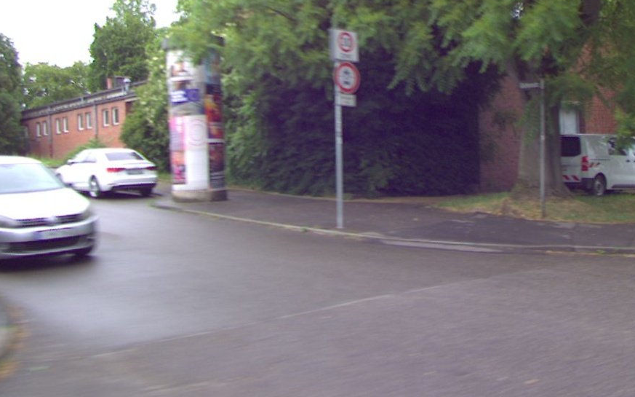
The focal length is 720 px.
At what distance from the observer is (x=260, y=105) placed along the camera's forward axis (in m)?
20.8

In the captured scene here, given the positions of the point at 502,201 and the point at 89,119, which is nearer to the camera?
the point at 502,201

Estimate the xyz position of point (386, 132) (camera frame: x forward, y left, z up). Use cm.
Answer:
(2006, -191, 178)

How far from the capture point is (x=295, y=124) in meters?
20.2

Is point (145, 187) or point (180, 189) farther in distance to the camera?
point (145, 187)

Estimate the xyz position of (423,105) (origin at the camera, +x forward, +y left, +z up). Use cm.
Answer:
(2112, -313, 262)

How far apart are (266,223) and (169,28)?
5.06 meters

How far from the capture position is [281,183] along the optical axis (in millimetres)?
21288

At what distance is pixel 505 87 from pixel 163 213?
42.7 feet

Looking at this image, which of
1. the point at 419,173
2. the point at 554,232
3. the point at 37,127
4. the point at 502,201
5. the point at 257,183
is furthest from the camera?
the point at 37,127

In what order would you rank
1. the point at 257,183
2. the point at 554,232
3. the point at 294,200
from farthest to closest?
the point at 257,183 → the point at 294,200 → the point at 554,232

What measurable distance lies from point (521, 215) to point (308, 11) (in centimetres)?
648

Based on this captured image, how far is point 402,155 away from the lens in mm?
20911

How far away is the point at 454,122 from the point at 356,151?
11.3 ft

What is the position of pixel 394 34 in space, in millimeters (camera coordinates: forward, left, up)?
(16162, -1743, 3571)

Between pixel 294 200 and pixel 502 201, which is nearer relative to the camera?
pixel 502 201

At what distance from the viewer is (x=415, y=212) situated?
1556 cm

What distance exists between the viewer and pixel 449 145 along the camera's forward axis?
21.6 meters

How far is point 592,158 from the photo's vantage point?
20878 millimetres

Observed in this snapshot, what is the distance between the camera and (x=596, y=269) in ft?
31.3

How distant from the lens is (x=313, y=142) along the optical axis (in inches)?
803

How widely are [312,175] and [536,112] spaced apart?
23.9ft

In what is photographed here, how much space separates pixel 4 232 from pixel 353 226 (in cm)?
629
